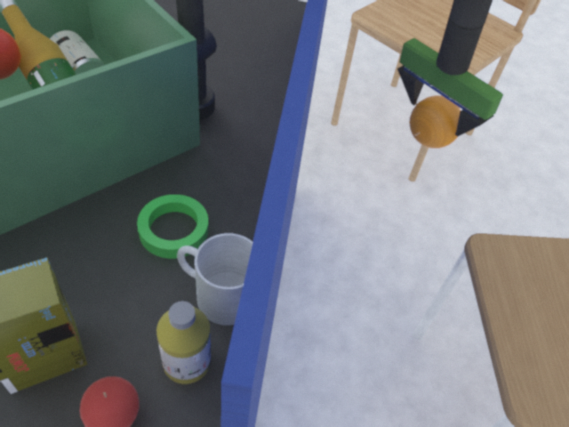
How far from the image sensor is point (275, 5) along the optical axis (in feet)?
4.323

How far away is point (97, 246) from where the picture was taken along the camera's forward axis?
840mm

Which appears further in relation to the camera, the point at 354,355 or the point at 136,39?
the point at 354,355

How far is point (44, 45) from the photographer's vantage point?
91.2 centimetres

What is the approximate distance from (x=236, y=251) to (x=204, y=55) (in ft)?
1.213

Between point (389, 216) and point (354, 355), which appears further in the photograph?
point (389, 216)

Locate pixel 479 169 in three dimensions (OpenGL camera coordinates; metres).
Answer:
(0.727, 0.164, -2.040)

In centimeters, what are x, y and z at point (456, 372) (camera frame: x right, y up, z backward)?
(47.7, -44.0, -152.0)

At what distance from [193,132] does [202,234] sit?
21.5 centimetres

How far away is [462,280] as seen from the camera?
1716mm

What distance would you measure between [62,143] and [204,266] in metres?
0.275

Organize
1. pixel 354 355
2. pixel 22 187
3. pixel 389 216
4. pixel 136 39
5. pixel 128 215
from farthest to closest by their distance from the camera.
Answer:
pixel 389 216 > pixel 354 355 > pixel 136 39 > pixel 128 215 > pixel 22 187

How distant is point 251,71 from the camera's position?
1.148m

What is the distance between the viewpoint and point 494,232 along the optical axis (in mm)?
1852

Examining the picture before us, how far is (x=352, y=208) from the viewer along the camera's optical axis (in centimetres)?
186.1

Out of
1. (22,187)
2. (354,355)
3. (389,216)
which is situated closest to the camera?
(22,187)

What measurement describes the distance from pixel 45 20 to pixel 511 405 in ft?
3.743

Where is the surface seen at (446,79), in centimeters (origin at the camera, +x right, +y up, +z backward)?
(21.4, 17.7, -72.3)

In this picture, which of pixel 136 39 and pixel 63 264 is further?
pixel 136 39

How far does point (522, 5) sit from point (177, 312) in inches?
64.09

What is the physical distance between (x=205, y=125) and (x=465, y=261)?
0.672m

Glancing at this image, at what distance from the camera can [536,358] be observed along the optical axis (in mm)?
1056

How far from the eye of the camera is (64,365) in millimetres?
696
